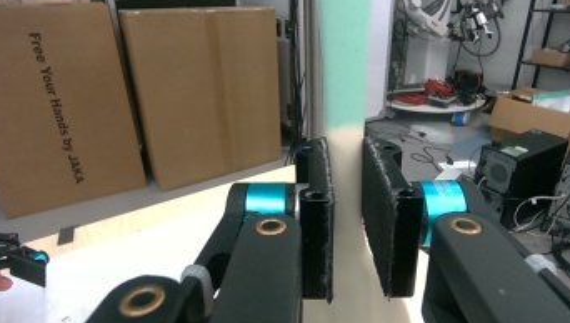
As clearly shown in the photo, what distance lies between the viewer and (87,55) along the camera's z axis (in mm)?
1720

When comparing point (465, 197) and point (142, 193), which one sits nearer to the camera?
point (465, 197)

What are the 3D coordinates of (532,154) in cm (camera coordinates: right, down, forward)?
(100.9, -3.1, 140.6)

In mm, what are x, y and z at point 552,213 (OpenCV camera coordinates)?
(1111, 218, 1430)

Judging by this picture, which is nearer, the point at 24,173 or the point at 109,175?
the point at 24,173

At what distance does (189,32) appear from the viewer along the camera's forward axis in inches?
70.85

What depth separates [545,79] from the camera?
104.69 inches

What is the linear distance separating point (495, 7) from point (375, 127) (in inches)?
52.89

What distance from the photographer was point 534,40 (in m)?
2.674

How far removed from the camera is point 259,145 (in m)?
2.214

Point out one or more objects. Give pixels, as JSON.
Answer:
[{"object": "spatula", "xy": [342, 57]}]

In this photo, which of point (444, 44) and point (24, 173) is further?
point (444, 44)

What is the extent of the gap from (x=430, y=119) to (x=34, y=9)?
8.517 feet

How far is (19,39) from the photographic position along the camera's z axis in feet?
5.182

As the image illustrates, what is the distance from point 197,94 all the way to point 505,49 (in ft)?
8.341

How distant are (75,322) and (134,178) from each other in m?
1.699

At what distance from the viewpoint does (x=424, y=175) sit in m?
2.013

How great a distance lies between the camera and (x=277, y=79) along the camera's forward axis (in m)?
2.124
